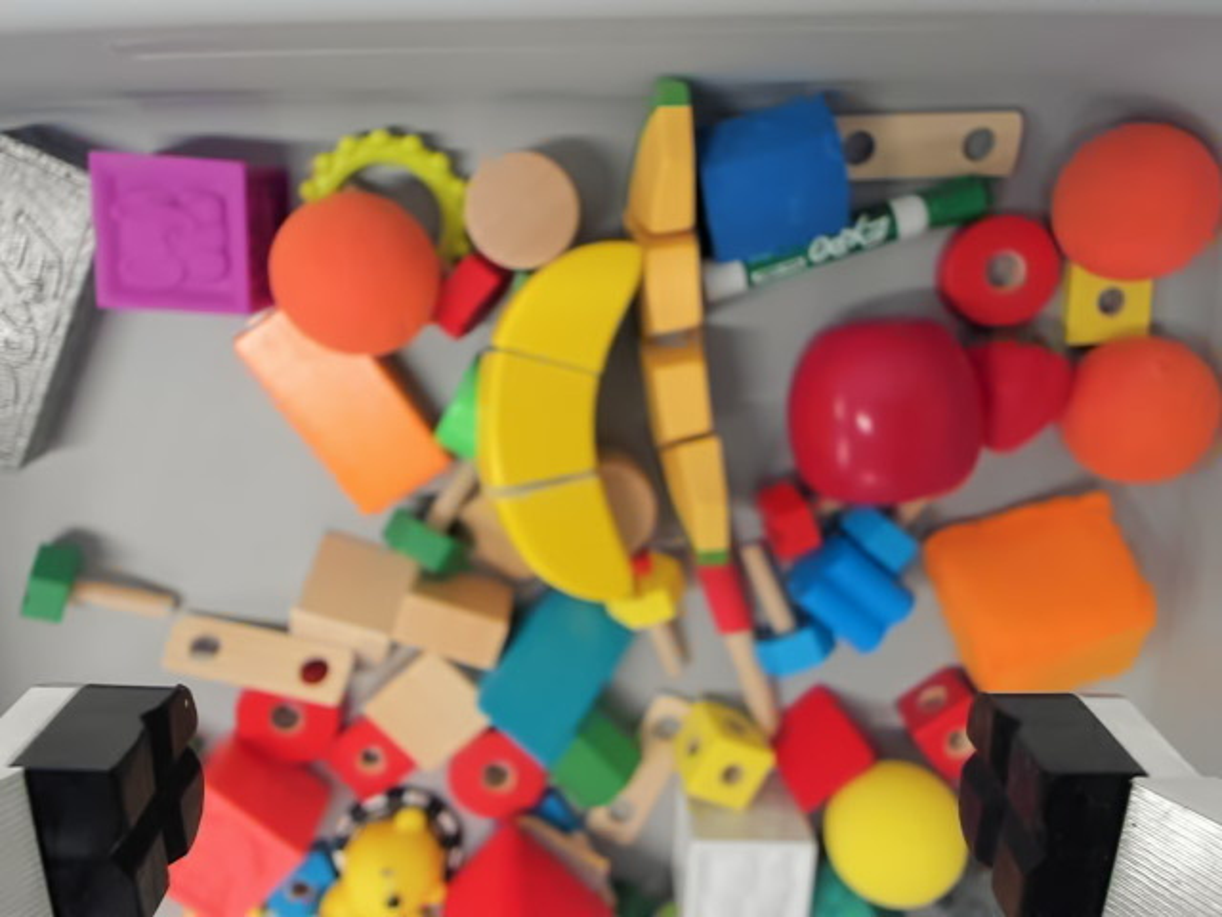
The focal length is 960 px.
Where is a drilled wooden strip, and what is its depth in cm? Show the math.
Position in the image: (936, 144)
Opposite edges: (930, 112), (933, 179)
Apparent size = sqrt((933 - 930)^2 + (179 - 112)^2) = 67 px
Real size ≈ 2.6 cm
Depth = focal length * real size / apparent size = 960 * 2.6 / 67 = 37.3 cm
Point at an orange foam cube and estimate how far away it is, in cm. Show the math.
Position in the image: (1039, 589)
Opposite edges: (949, 628), (1137, 565)
Apparent size = sqrt((1137 - 949)^2 + (628 - 565)^2) = 198 px
Real size ≈ 8.6 cm
Depth = focal length * real size / apparent size = 960 * 8.6 / 198 = 41.7 cm
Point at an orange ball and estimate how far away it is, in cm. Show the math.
Position in the image: (354, 272)
Opposite edges: (301, 330), (409, 214)
Apparent size = sqrt((409 - 301)^2 + (330 - 214)^2) = 158 px
Real size ≈ 5.8 cm
Depth = focal length * real size / apparent size = 960 * 5.8 / 158 = 35.2 cm
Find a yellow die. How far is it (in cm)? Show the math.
Position in the image: (726, 751)
Opposite edges: (674, 737), (768, 774)
Apparent size = sqrt((768 - 674)^2 + (774 - 737)^2) = 101 px
Real size ≈ 4.6 cm
Depth = focal length * real size / apparent size = 960 * 4.6 / 101 = 43.7 cm
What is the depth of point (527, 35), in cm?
27.8
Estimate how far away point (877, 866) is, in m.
0.43
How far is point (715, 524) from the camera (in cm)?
37.9
